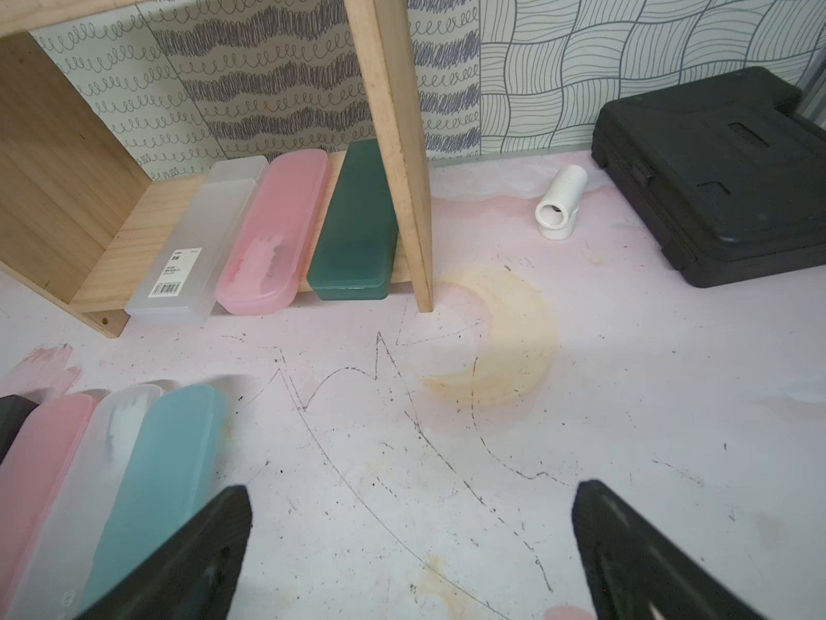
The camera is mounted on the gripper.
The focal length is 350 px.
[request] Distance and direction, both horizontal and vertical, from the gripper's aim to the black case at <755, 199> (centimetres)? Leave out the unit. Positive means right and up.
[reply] (29, 3)
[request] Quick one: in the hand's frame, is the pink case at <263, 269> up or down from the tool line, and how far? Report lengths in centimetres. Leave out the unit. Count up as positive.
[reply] -3
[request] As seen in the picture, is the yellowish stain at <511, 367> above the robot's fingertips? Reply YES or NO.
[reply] YES
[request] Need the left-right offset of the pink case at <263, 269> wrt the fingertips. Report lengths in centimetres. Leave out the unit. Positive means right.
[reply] -14
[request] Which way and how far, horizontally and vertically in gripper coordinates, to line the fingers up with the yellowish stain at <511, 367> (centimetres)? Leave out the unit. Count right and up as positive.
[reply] (9, -10)
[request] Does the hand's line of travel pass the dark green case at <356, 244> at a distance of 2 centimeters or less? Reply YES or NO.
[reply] NO
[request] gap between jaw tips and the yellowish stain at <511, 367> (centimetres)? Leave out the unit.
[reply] 24
